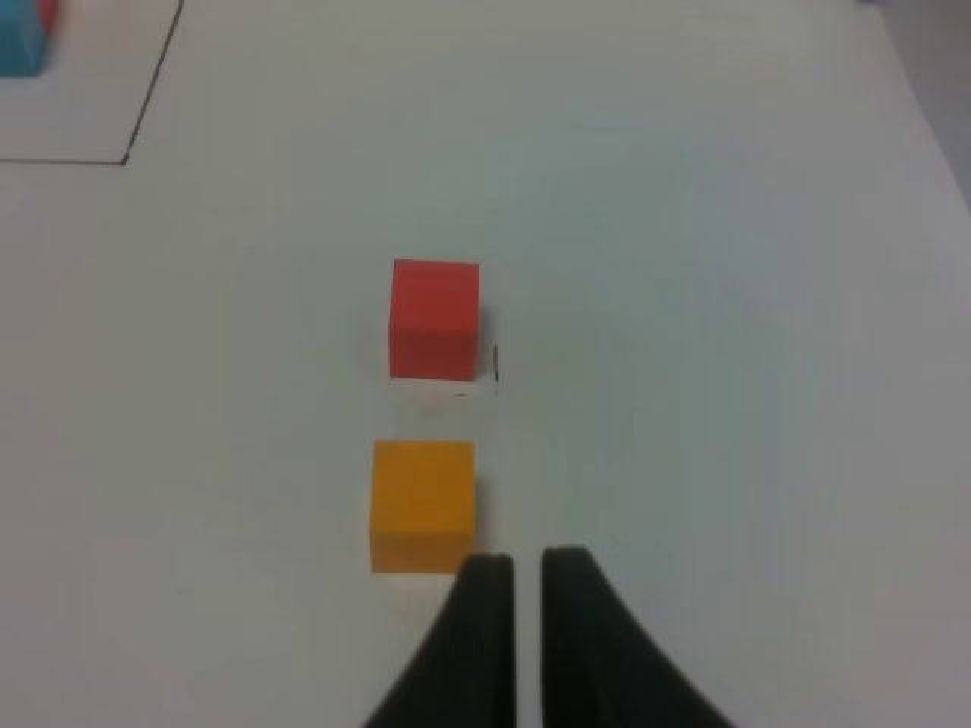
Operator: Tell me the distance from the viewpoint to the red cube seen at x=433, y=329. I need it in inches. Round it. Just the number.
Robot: 16
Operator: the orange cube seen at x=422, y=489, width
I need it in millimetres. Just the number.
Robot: 39
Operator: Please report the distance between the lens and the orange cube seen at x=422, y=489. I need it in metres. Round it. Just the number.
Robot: 0.36
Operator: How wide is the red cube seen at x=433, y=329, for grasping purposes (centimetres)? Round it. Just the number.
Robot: 4
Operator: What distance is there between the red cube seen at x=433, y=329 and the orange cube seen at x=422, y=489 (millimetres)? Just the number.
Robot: 81
